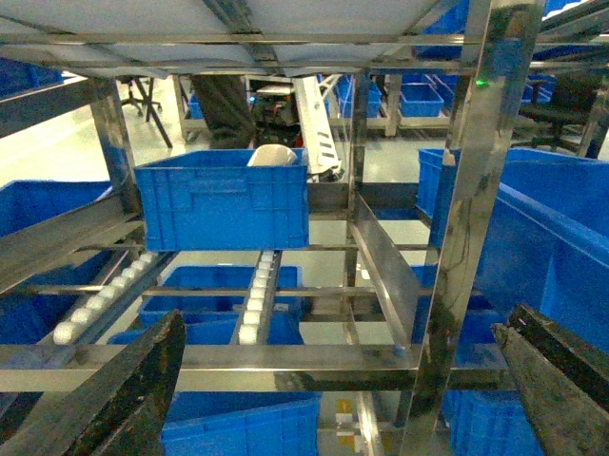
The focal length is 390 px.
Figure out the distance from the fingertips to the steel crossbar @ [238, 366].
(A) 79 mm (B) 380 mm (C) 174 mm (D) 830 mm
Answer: (B) 380 mm
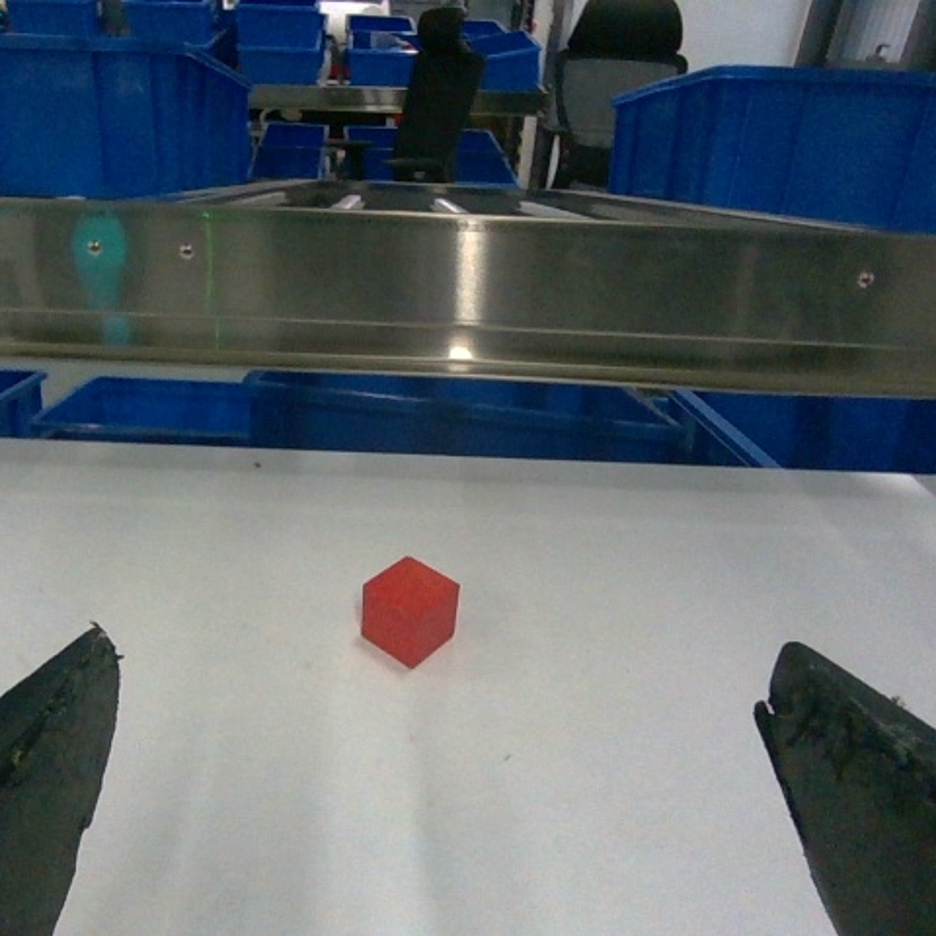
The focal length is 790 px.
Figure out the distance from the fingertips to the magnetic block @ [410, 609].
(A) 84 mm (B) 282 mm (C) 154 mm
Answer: (B) 282 mm
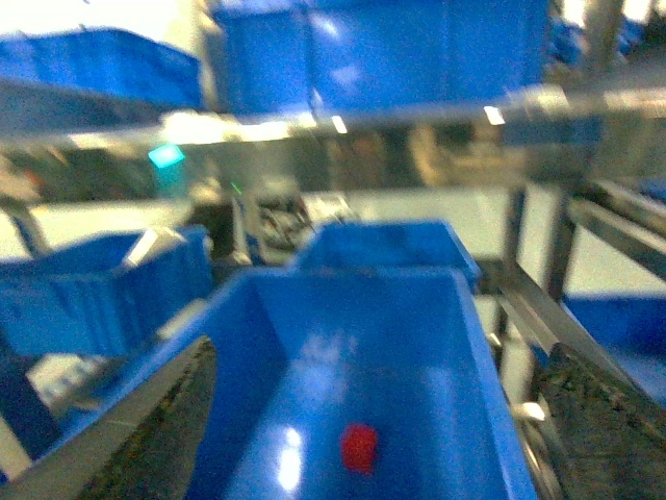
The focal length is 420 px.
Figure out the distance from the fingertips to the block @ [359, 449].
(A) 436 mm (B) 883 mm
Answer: (A) 436 mm
